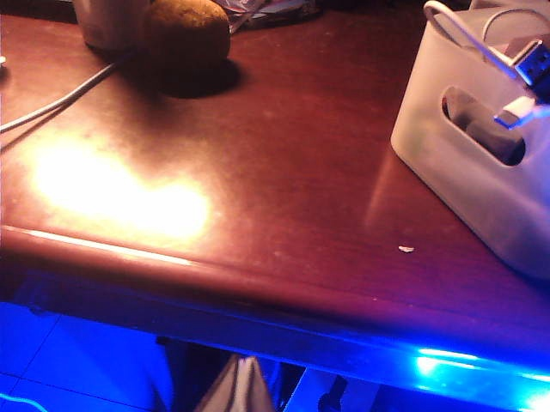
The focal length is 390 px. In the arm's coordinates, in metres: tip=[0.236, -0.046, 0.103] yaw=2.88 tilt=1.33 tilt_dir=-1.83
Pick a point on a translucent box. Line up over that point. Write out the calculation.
Translucent box: pixel (481, 164)
Spot straight below the gripper: below the image
Gap right in the image ≈ 0.113 m
Gap up in the image ≈ 0.124 m
Image right, in the arm's axes = (cos(yaw), sin(yaw)) = (cos(2.88), sin(2.88)) = (-0.966, 0.259)
Image up, in the arm's axes = (-sin(yaw), cos(yaw)) = (-0.259, -0.966)
Move = gap right · image right + gap up · image up = 0.113 · (-0.966, 0.259) + 0.124 · (-0.259, -0.966) = (-0.141, -0.091) m
Goal = tip + move = (0.236, -0.046) + (-0.141, -0.091) = (0.095, -0.137) m
Length of the move = √((-0.141)² + (-0.091)²) = 0.168 m
Lined up before the move (within 0.02 m)? 0.168 ≥ 0.02, so no
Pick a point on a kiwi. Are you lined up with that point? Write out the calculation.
Kiwi: pixel (185, 39)
Spot straight below the gripper: below the image
Gap right in the image ≈ -0.072 m
Gap up in the image ≈ 0.272 m
Image right, in the arm's axes = (cos(yaw), sin(yaw)) = (cos(2.88), sin(2.88)) = (-0.966, 0.259)
Image up, in the arm's axes = (-sin(yaw), cos(yaw)) = (-0.259, -0.966)
Move = gap right · image right + gap up · image up = -0.072 · (-0.966, 0.259) + 0.272 · (-0.259, -0.966) = (-0.001, -0.281) m
Goal = tip + move = (0.236, -0.046) + (-0.001, -0.281) = (0.235, -0.327) m
Length of the move = √((-0.001)² + (-0.281)²) = 0.281 m
Lined up (within 0.02 m)? 0.281 ≥ 0.02, so no
